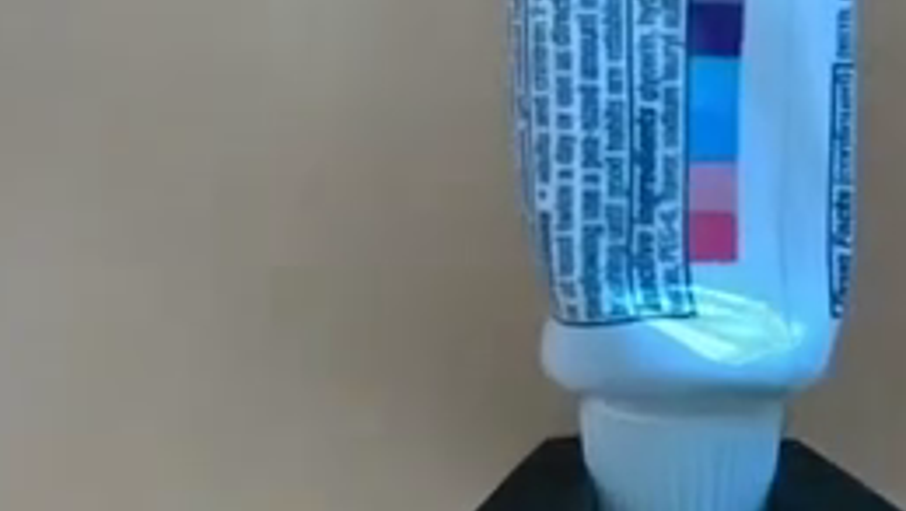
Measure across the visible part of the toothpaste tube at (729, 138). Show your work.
True span ≈ 2.5 cm
Edge pixels: (519, 138), (851, 138)
Span in the image = 851 − 519 = 332 px
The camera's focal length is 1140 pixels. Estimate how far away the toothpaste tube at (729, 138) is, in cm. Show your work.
Depth = focal length × true span ÷ span in the image = 1140 × 2.5 ÷ 332 = 8.6 cm
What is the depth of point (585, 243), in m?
0.084
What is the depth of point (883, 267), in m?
0.104
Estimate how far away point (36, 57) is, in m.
0.108
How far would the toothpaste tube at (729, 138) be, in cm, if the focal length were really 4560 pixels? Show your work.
Depth = focal length × true span ÷ span in the image = 4560 × 2.5 ÷ 332 = 34.3 cm
